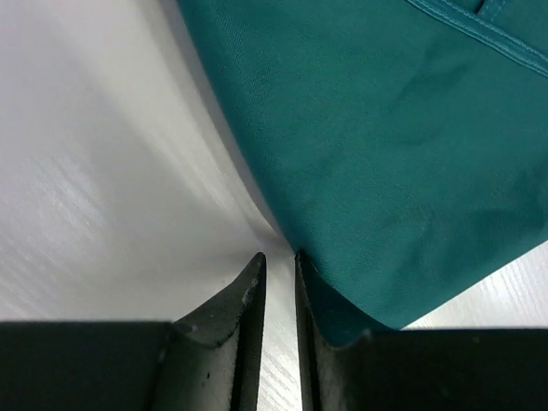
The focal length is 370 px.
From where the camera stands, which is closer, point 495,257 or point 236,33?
point 236,33

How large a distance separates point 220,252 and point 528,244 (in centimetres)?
16.0

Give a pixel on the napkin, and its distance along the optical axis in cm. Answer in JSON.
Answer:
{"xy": [396, 126], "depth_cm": 15.3}

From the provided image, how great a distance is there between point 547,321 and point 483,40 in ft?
0.607

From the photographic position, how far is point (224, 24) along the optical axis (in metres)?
0.120

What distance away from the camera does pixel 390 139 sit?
0.153 metres

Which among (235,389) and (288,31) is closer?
(235,389)

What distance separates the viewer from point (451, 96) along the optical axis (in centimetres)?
15.6

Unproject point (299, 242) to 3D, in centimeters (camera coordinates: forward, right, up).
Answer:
(15.0, 1.0, -1.5)

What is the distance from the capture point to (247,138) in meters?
0.133

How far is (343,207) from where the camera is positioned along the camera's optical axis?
0.501 ft

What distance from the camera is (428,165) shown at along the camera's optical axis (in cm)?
16.2

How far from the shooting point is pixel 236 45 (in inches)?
4.85

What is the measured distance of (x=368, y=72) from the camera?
14.3cm

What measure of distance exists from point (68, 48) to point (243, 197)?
2.86 inches

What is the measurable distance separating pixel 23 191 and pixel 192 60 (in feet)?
0.224

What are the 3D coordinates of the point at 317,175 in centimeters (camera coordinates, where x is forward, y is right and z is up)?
(14.5, 1.7, 1.2)
